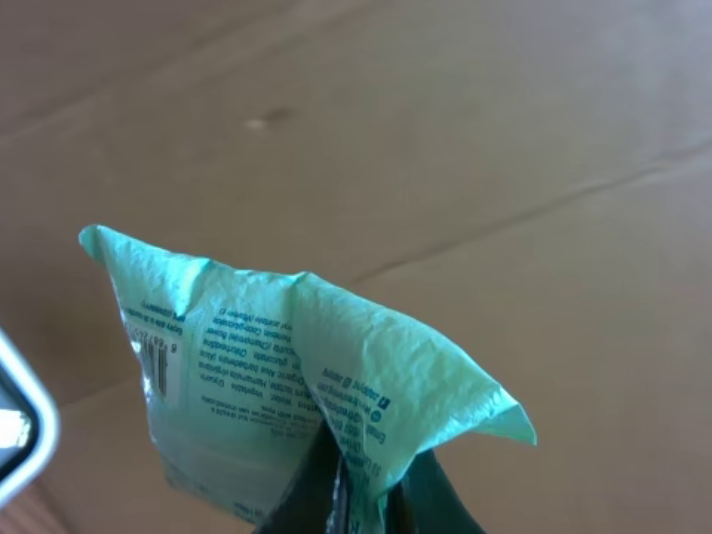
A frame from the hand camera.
Question: Is pixel (221, 491) set back farther from the camera than pixel (690, 190)?
Answer: No.

Question: need distance pixel (595, 217) to pixel (611, 276)
Answer: Approximately 1.5 inches.

Question: how far apart pixel (221, 491) and pixel (690, 190)
Answer: Approximately 10.8 inches.

Question: Which object lies further away from the lens, pixel (656, 441) or pixel (601, 162)?
Answer: Pixel (656, 441).

Question: What is the distance between the camera and pixel (709, 344)?
Answer: Approximately 11.1 inches.

Question: Estimate depth: pixel (595, 217).
Answer: Approximately 10.2 inches.

Question: Work out how far pixel (611, 276) is from the camera's viewpoint.
Answer: Approximately 10.6 inches.

Question: Kindly provide the distance between pixel (601, 162) and pixel (656, 441).
Answer: Approximately 7.4 inches.

